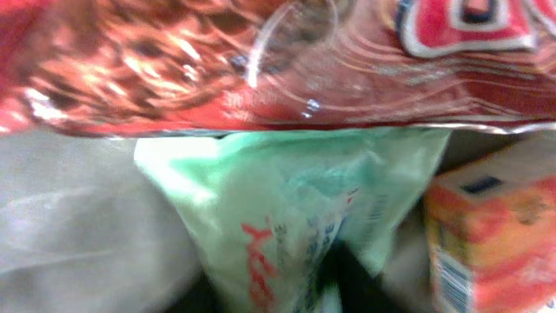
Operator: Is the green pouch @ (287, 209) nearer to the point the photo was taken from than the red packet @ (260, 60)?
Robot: No.
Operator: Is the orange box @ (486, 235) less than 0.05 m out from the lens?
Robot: No.
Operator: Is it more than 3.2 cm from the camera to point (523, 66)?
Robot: Yes.
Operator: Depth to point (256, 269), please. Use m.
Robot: Depth: 0.075 m.
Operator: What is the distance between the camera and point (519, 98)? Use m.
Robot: Its depth is about 0.071 m.
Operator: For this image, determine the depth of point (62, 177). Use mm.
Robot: About 75 mm.
